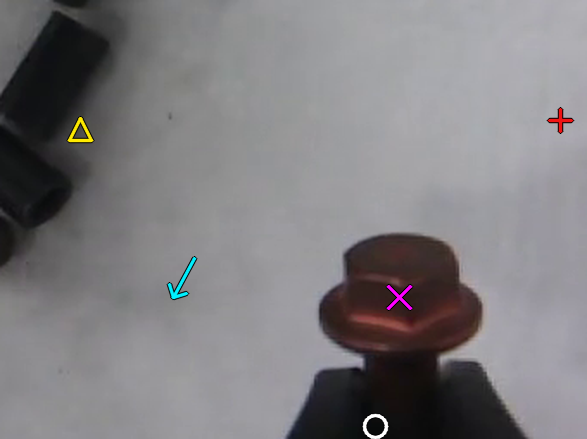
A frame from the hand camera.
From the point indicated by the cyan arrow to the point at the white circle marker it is 0.156 metres.
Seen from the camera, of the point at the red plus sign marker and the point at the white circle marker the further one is the point at the red plus sign marker.
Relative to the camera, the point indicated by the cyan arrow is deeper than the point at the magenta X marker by 0.158 metres.
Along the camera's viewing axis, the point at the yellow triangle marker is 0.255 metres out.
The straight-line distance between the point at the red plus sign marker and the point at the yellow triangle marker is 0.140 metres.
